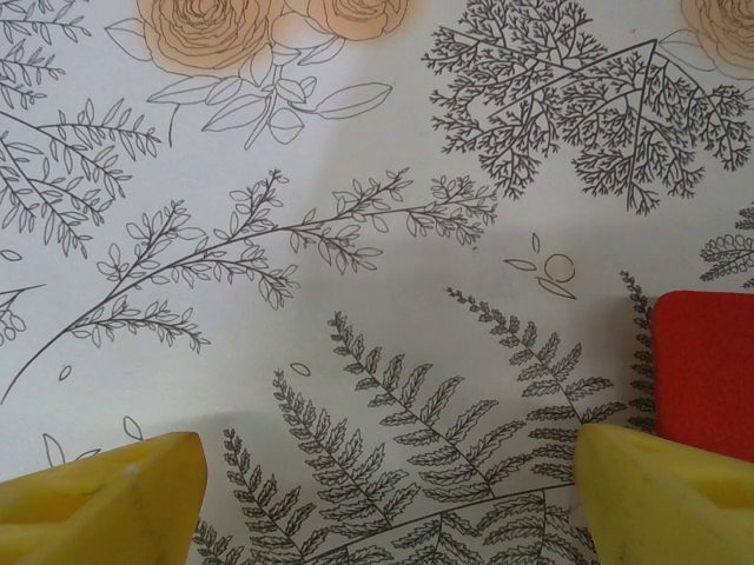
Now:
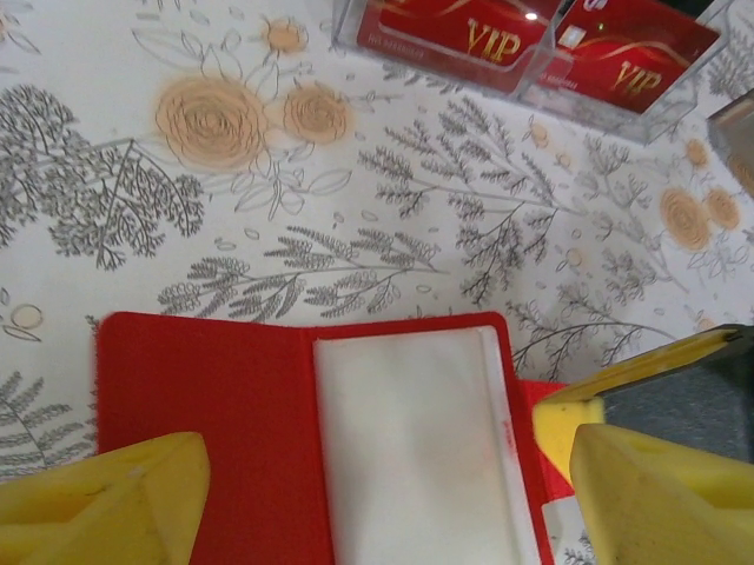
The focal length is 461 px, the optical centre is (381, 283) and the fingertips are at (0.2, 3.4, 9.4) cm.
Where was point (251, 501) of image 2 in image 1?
out of view
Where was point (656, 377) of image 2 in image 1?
out of view
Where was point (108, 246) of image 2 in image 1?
[638, 183]
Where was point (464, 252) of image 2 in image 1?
out of view
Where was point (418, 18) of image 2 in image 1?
out of view
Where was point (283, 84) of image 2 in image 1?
out of view
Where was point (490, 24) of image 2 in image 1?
out of view
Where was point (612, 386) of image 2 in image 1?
out of view
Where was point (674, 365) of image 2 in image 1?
out of view
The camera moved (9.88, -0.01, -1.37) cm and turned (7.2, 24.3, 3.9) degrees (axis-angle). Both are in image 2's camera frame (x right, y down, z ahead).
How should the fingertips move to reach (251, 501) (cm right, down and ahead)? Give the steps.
Same point in image 1: out of view, so can't triangulate
Depth by eye ≈ 14.2 cm
Right of the camera = (x - centre x) * depth / focal length = (251 - 381) * 14.2 / 461 = -4.0 cm
Down from the camera = (y - centre y) * depth / focal length = (501 - 283) * 14.2 / 461 = 6.7 cm
Offset = (right, down, depth) - fingertips = (-4.0, 6.7, 14.2) - (0.2, 3.4, 9.4) = (-4.2, 3.3, 4.8) cm
Between the fingers? no
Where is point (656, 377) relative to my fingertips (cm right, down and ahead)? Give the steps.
Same point in image 1: out of view, so can't triangulate
Depth by eye ≈ 11.6 cm
Right of the camera = (x - centre x) * depth / focal length = (656 - 381) * 11.6 / 461 = 6.9 cm
Down from the camera = (y - centre y) * depth / focal length = (377 - 283) * 11.6 / 461 = 2.4 cm
Offset = (right, down, depth) - fingertips = (6.9, 2.4, 11.6) - (0.2, 3.4, 9.4) = (6.7, -1.0, 2.2) cm
Between the fingers? no
